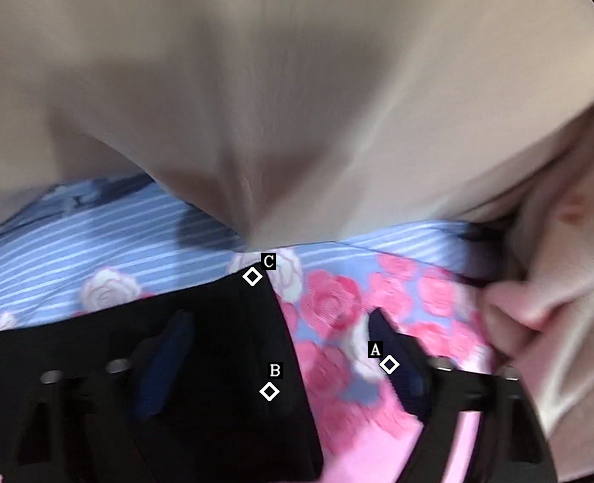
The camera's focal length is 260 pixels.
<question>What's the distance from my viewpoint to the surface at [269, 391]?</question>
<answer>Close to 100 mm.</answer>
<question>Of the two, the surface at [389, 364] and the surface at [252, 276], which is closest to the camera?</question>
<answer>The surface at [389, 364], by the look of it.</answer>
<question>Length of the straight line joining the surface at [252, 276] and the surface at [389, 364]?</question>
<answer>73 mm or so.</answer>
